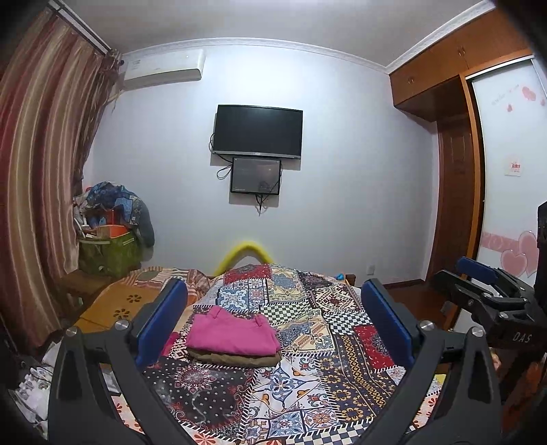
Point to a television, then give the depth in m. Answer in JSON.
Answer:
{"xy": [257, 132], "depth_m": 1.599}

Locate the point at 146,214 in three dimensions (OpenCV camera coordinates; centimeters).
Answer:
(-106.9, -6.2, 154.2)

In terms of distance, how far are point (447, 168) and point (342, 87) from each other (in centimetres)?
148.5

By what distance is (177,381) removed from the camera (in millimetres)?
320

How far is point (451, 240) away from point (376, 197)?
3.438ft

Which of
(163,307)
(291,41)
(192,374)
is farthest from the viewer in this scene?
(291,41)

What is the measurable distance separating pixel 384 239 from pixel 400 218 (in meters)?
0.300

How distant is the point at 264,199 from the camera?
1757 millimetres

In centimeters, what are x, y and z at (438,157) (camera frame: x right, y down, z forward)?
(196.4, -76.6, 185.7)

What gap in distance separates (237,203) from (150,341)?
5.548 feet

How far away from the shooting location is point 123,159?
60.23 inches

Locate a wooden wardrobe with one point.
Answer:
(458, 171)

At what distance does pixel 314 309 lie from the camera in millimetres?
730

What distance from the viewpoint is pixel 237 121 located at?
1.568 metres

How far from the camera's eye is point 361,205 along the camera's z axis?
1881 millimetres

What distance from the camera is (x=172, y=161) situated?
1609 mm

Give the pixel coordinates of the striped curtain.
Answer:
[44, 171]

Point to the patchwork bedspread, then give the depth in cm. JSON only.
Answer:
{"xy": [308, 342], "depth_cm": 52.6}

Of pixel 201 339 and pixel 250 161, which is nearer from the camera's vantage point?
pixel 201 339

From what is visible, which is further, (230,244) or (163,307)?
(230,244)

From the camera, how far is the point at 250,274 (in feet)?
3.273
